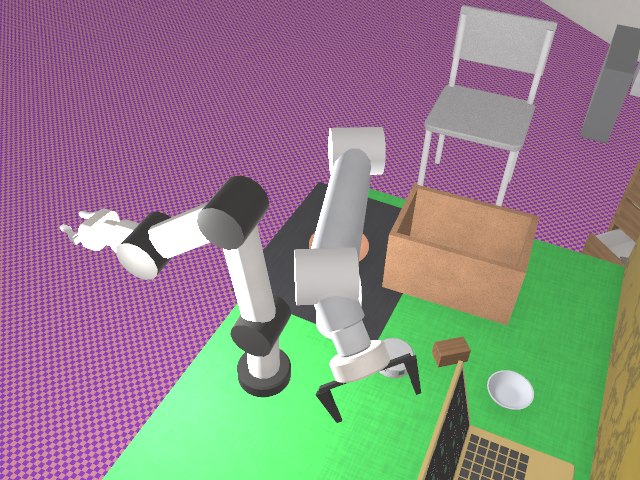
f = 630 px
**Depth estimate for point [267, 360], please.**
1.23 m, roughly.

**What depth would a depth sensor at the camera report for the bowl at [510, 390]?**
Its depth is about 1.30 m.

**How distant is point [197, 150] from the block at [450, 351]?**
Around 2.40 m.

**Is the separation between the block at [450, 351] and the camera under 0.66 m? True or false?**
False

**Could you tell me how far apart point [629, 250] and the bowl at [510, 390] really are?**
1.48 m or so.

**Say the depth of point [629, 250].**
Maybe 2.49 m.

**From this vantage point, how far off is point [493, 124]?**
Looks like 2.82 m.

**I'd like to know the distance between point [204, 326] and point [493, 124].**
The distance is about 1.54 m.

